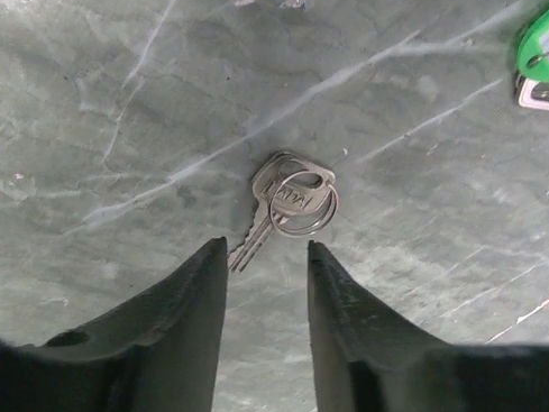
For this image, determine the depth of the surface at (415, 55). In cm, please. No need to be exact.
roughly 13cm
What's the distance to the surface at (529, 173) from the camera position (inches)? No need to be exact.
roughly 7in
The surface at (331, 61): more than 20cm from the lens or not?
no
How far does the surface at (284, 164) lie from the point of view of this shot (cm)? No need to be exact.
roughly 15cm
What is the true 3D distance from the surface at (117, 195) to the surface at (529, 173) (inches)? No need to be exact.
roughly 6in
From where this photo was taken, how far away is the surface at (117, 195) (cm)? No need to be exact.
roughly 15cm
